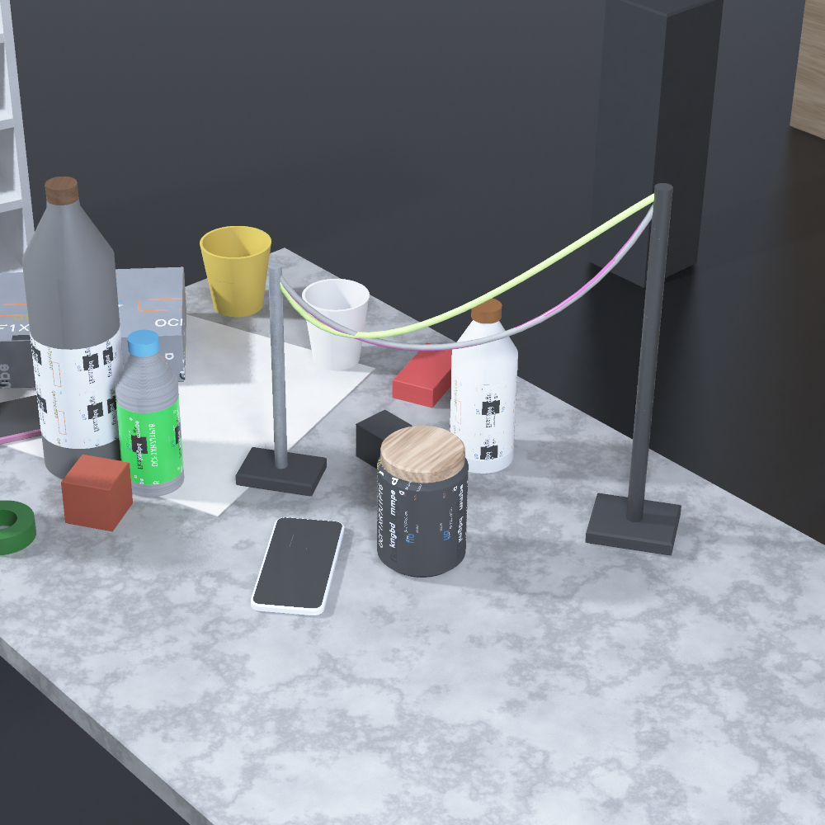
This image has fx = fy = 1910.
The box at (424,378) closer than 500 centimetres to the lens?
Yes
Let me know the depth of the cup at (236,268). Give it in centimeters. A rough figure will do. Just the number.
217
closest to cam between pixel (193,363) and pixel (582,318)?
pixel (193,363)
